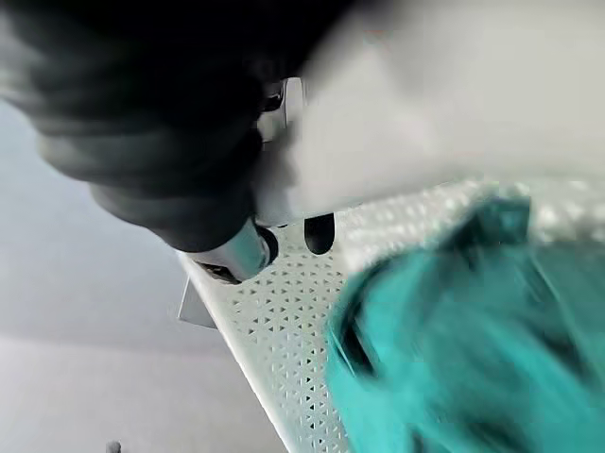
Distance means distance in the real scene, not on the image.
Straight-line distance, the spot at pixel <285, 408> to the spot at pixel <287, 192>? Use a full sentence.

The spot at pixel <285, 408> and the spot at pixel <287, 192> sit about 7.9in from each other.

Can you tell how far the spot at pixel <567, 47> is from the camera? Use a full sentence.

The camera is separated from the spot at pixel <567, 47> by 1.4in.

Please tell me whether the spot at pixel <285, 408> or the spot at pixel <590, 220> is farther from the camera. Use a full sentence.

Of the spot at pixel <285, 408> and the spot at pixel <590, 220>, the more remote from the camera is the spot at pixel <285, 408>.

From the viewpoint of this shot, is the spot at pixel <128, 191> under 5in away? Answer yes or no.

Yes

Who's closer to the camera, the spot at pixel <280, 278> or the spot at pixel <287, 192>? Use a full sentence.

Measured from the camera, the closer of the spot at pixel <280, 278> and the spot at pixel <287, 192> is the spot at pixel <287, 192>.

